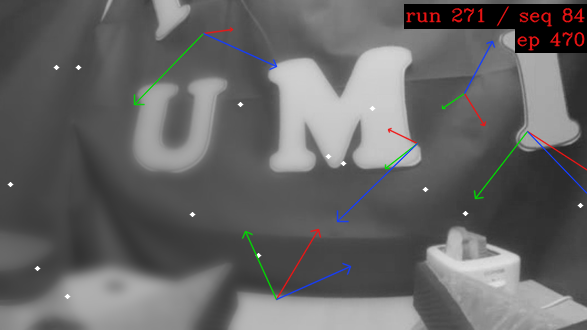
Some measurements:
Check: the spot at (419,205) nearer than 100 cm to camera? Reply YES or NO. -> YES
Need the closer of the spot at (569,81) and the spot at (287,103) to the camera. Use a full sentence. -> For the spot at (569,81) versus the spot at (287,103), closer to the camera is the spot at (569,81).
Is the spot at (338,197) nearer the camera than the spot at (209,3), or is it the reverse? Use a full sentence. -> Of the spot at (338,197) and the spot at (209,3), the lower depth value goes to the spot at (338,197).
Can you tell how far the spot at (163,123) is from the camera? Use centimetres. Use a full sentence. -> Relative to the camera, the spot at (163,123) sits at a depth of 102.1 cm.
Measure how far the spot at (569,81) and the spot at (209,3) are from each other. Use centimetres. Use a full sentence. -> The estimated distance from the spot at (209,3) to the spot at (569,81) is 106.3 cm.
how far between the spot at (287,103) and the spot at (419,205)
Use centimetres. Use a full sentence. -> The estimated distance from the spot at (419,205) to the spot at (287,103) is 40.9 cm.
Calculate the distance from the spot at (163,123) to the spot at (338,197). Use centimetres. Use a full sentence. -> distance from the spot at (163,123) to the spot at (338,197) is roughly 58.2 cm
